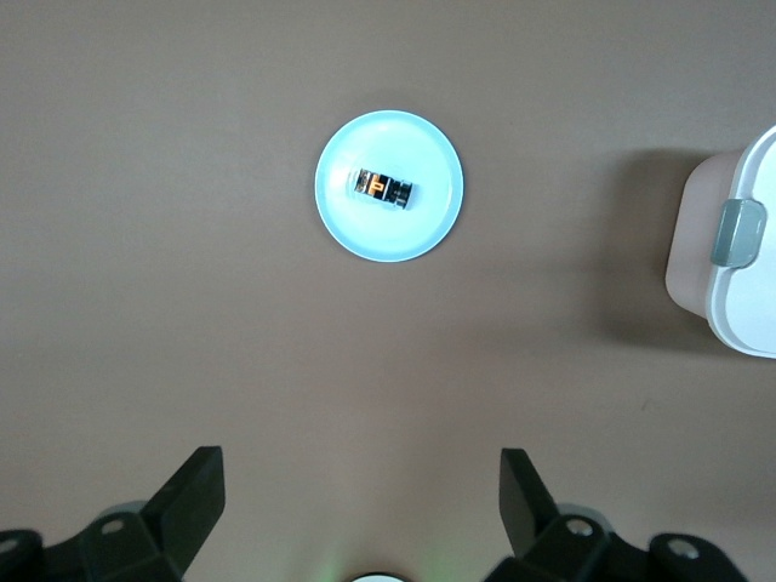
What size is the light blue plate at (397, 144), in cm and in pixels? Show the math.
Actual size ≈ 18.5 cm
Edges: (389, 110), (389, 261)
Size in the image = 261 - 110 = 151 px
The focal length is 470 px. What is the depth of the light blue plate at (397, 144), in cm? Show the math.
Depth = focal length × actual size / size in the image = 470 × 18.5 / 151 = 57.6 cm
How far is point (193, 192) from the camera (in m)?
0.61
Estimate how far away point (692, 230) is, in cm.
54.5
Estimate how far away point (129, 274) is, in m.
0.63
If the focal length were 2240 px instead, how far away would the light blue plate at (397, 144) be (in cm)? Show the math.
Depth = focal length × actual size / size in the image = 2240 × 18.5 / 151 = 274.4 cm
